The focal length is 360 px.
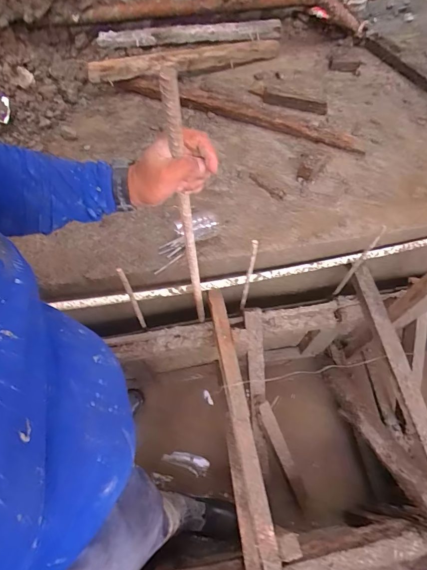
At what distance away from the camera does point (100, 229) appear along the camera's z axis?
100.4 cm

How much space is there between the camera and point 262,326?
1041mm

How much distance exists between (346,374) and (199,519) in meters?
0.71

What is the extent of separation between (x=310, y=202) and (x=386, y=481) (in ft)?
3.18

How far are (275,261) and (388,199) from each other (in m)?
0.41

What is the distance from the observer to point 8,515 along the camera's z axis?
214mm

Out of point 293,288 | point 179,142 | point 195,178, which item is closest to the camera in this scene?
point 179,142

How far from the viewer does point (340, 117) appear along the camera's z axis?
1.21 meters

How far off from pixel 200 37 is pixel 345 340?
1.21 meters

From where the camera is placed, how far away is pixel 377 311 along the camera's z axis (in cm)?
104.5

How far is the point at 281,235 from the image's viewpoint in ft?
3.40

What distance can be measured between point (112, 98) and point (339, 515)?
4.983 feet

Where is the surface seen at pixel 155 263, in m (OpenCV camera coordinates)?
(-0.156, -0.059, 0.975)

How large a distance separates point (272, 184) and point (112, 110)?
0.55 meters

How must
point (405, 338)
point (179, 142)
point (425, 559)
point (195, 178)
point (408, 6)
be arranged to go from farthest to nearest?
point (408, 6) → point (405, 338) → point (425, 559) → point (195, 178) → point (179, 142)

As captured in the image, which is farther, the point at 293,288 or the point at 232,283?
the point at 293,288

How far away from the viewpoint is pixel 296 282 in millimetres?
1179

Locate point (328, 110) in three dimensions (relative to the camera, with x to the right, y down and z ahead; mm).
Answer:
(380, -576, 1207)

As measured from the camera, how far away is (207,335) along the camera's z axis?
3.435 ft

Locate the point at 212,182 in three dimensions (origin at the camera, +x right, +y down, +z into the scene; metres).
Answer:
(-0.003, -0.308, 1.092)

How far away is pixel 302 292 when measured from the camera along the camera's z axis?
4.127 ft

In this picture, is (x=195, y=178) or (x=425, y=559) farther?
(x=425, y=559)

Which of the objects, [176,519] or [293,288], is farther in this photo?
[293,288]
